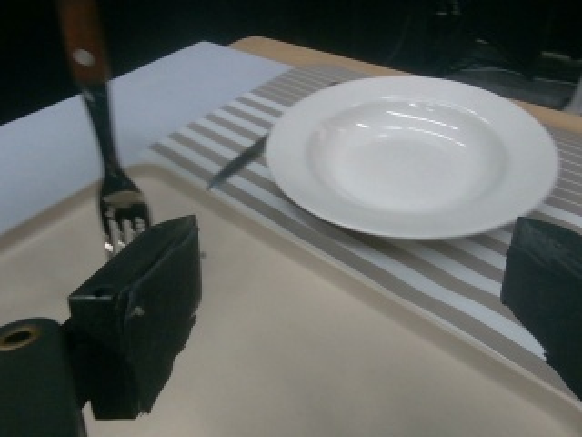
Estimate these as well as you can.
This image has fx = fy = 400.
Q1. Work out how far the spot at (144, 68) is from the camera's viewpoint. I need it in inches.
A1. 21 in.

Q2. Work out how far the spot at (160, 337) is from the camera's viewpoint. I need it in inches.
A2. 3 in.

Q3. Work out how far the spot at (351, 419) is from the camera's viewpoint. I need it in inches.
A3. 7 in.

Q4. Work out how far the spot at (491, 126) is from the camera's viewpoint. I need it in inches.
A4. 12 in.

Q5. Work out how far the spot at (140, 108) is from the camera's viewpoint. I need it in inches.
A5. 18 in.

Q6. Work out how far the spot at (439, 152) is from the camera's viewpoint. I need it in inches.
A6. 13 in.

